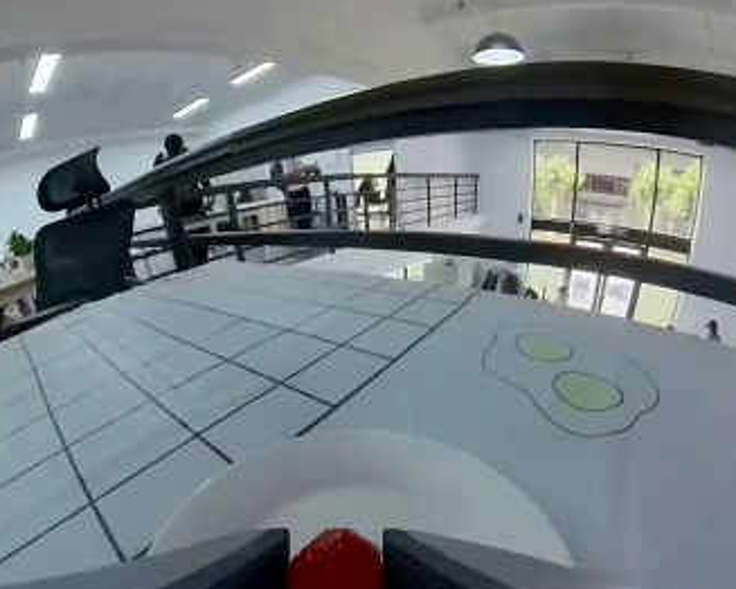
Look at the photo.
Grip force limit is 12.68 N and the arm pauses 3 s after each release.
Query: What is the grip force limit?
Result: 12.68 N
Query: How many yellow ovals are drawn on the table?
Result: Two
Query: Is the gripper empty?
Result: No, it isn't.
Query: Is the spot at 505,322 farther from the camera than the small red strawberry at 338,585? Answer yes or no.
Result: yes
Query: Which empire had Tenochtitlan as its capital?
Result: Tenochtitlan was the capital of the Aztec Empire.
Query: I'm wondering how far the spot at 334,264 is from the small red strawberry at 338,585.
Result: roughly 397.0 cm
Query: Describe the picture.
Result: A gripper holds a red object over a white plate on a white table marked with a black grid and a doodle, with railings, an office chair and people behind.
